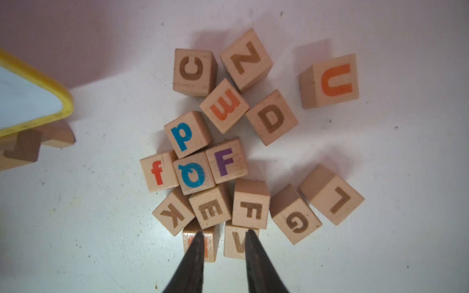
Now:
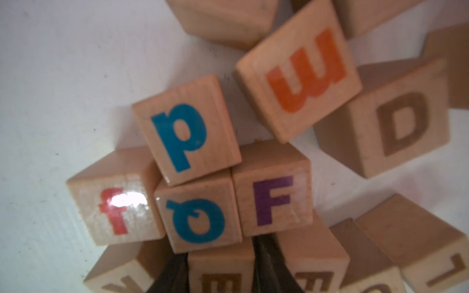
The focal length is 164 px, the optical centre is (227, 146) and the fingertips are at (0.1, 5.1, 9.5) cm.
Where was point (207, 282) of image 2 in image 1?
[203, 210]
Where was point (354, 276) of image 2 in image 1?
[279, 209]
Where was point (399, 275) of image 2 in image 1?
[304, 204]
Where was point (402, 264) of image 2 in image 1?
[307, 198]
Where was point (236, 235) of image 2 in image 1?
[211, 181]
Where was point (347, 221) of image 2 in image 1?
[287, 185]
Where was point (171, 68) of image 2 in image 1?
[180, 110]
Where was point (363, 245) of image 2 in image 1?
[289, 194]
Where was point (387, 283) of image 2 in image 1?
[299, 211]
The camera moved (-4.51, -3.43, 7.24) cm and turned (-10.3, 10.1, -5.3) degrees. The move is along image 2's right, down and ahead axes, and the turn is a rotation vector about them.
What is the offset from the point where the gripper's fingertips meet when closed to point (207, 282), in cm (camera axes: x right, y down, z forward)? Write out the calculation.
Same point in image 1: (203, 210)
Lens distortion: small
Without the rotation = (203, 210) rotated by (10.3, -10.1, 5.3) degrees = (170, 176)
Shift in y = 176 - 282 = -106 px
Pixels from centre = 176 - 146 = 30 px
Depth = (focal length · move down - pixels from centre · move ahead) / shift = (164 · (-3.43) - 30 · 7.24) / (-106) = (-562.52 - 217.2) / (-106) = -779.72 / (-106) = 7.4 cm
Right of the camera ≈ -0.9 cm
Down from the camera ≈ 5.7 cm
Offset = (right, down, depth) - fingertips = (-0.9, 5.7, 7.4) - (0.1, 5.1, 9.5) = (-1.0, 0.6, -2.1) cm
If I closed now, would that point be between the fingertips? yes
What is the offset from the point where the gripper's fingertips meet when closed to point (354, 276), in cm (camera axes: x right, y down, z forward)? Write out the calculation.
Same point in image 1: (279, 209)
Lens distortion: small
Without the rotation = (279, 209) rotated by (10.3, -10.1, 5.3) degrees = (243, 178)
Shift in x = 243 - 354 = -111 px
Pixels from centre = 243 - 227 = 16 px
Depth = (focal length · move right - pixels from centre · move ahead) / shift = (164 · (-4.51) - 16 · 7.24) / (-111) = (-739.64 - 115.84) / (-111) = -855.48 / (-111) = 7.7 cm
Right of the camera ≈ 6.0 cm
Down from the camera ≈ 5.7 cm
Offset = (right, down, depth) - fingertips = (6.0, 5.7, 7.7) - (0.1, 5.1, 9.5) = (5.9, 0.6, -1.8) cm
If I closed now, would that point be between the fingertips? no
